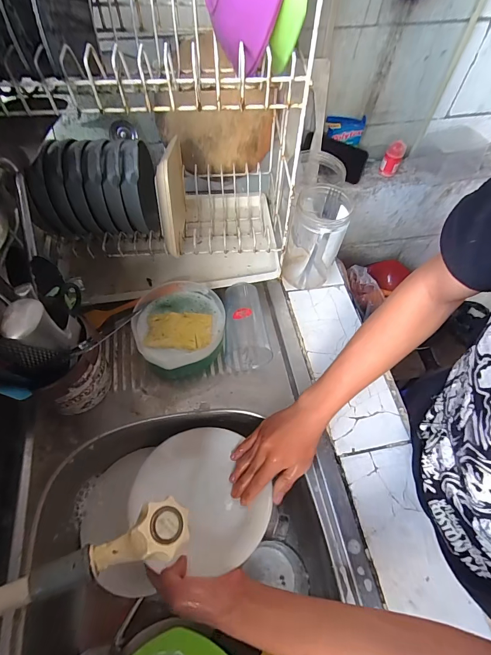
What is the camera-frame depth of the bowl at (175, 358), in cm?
55.4
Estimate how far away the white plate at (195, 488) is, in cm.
47.3
